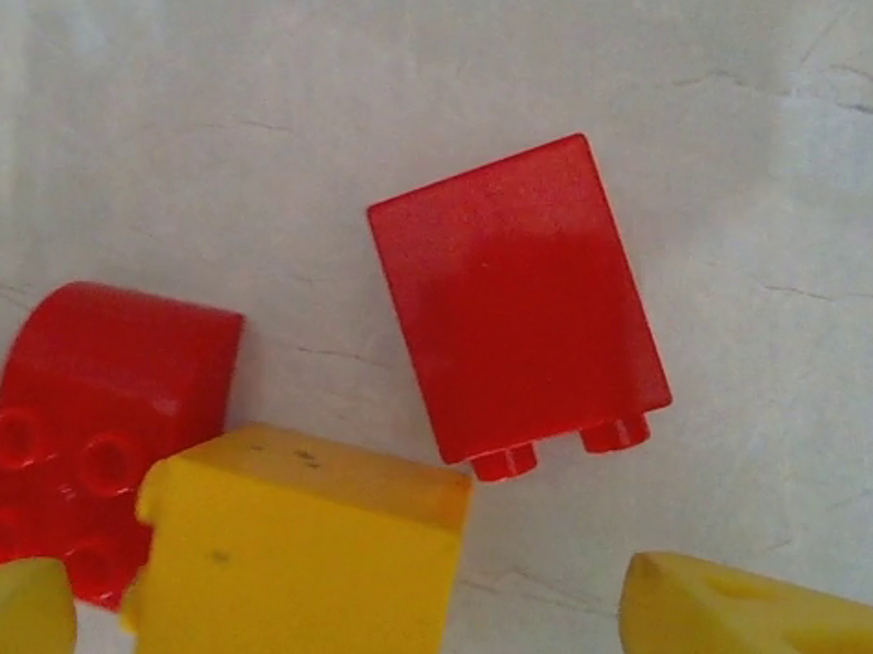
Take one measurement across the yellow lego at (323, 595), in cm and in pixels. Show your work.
Actual size ≈ 3.8 cm
Endpoints: (152, 554), (441, 624)
Size in pixels = √((441 − 152)² + (624 − 554)²) = 297 px
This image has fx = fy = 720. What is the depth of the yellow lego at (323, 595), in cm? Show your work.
Distance from the camera = focal length × actual size ÷ size in pixels = 720 × 3.8 ÷ 297 = 9.2 cm
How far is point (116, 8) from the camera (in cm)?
12.8
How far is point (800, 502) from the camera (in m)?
0.103
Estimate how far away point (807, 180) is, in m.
0.103
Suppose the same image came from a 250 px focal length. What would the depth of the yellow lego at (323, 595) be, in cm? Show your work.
Distance from the camera = focal length × actual size ÷ size in pixels = 250 × 3.8 ÷ 297 = 3.2 cm
